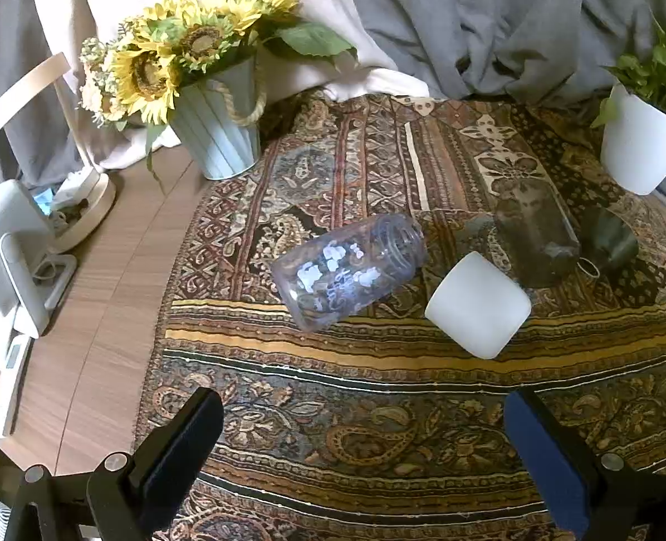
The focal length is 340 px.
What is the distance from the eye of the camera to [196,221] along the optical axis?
0.419 m

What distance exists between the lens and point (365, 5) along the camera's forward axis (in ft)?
1.373

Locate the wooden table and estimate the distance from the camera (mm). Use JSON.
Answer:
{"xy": [106, 316], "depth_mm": 349}

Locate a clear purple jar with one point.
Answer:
[348,271]

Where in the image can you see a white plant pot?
(646,143)

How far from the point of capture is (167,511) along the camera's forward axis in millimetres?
64

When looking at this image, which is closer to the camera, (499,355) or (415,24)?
(499,355)

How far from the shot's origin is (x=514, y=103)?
1.535ft

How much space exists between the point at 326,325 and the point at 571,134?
0.498m

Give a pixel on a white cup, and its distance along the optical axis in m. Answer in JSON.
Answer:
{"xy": [478, 305], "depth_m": 0.227}

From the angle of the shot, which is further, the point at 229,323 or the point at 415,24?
the point at 415,24

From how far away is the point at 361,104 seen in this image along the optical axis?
1.762ft

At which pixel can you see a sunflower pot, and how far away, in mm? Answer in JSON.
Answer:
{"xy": [218, 127], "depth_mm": 392}

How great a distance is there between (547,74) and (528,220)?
0.284 metres

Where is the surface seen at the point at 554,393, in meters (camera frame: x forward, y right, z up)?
(0.224, 0.180, -0.100)

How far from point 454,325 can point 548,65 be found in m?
0.400

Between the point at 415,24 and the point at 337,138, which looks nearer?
the point at 415,24

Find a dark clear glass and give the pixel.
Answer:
(535, 232)

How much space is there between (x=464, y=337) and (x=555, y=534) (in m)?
0.178

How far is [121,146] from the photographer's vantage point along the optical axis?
22.92 inches

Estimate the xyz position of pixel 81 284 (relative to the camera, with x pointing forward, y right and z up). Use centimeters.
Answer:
(39.5, -36.4, -1.4)

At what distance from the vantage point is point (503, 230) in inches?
13.13

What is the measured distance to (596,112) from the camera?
39.4cm
